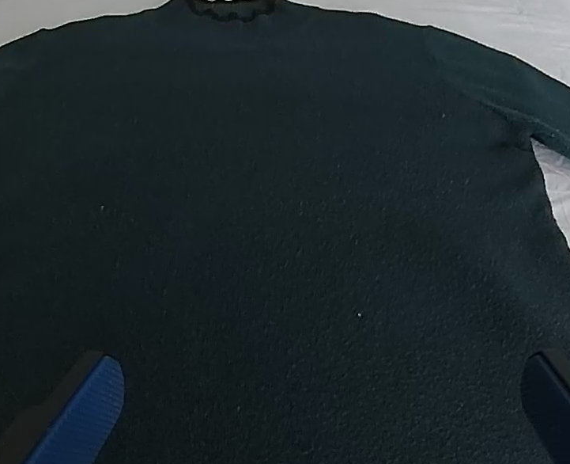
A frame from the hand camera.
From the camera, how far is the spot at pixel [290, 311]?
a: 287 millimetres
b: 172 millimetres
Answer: a
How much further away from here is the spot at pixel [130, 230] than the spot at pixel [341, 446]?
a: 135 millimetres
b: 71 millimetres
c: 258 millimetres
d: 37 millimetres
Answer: b
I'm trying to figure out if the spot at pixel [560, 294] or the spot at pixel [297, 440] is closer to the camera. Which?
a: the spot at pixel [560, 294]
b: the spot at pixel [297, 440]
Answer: b
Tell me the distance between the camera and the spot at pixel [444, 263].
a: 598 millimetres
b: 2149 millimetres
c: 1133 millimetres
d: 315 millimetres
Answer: d
